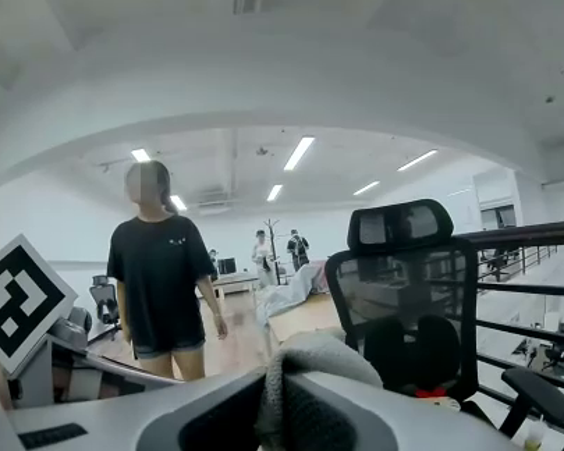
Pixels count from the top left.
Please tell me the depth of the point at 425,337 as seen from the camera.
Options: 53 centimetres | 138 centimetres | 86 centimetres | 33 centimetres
53 centimetres
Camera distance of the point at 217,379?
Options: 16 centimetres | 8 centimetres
8 centimetres
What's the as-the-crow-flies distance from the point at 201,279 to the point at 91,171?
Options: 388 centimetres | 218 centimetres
388 centimetres
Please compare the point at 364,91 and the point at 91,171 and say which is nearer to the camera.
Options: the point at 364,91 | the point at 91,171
the point at 364,91
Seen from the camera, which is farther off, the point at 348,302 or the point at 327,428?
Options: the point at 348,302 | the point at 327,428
the point at 348,302
